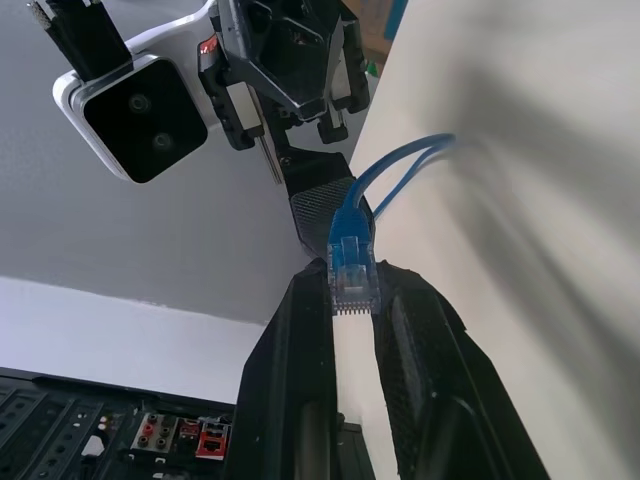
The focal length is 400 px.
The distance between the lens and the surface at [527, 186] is 185 millimeters.
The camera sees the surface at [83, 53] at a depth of 137 millimeters.
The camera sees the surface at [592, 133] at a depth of 154 millimeters.
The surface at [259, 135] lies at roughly 166 millimeters from the camera.
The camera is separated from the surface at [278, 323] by 73 millimeters.
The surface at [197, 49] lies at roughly 157 millimeters from the camera.
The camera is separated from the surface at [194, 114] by 164 millimeters.
